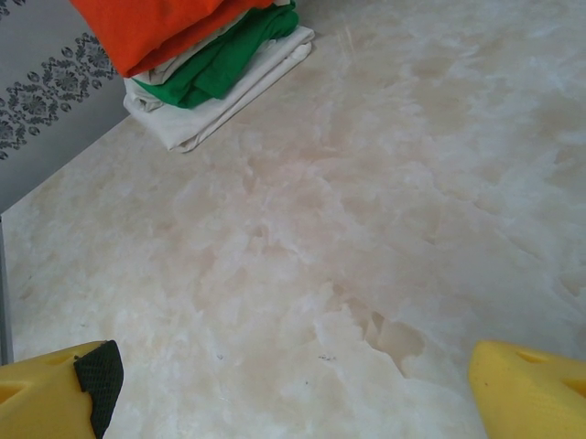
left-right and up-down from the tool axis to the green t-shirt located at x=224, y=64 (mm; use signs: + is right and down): -82, -57
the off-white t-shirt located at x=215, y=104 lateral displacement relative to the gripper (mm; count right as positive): -94
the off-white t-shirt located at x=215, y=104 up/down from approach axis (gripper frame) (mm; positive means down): -12
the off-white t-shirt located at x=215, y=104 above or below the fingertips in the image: above
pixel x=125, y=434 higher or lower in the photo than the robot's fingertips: lower
